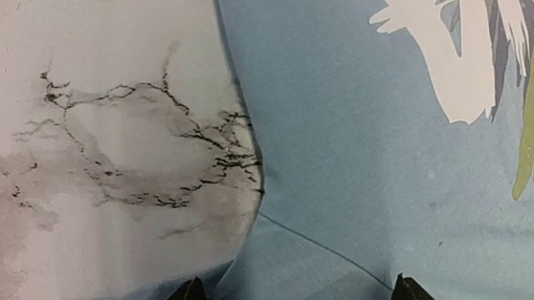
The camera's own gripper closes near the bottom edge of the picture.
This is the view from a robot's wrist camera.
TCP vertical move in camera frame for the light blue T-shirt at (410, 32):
Up
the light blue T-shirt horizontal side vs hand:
Right
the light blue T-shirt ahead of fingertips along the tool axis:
0.065 m
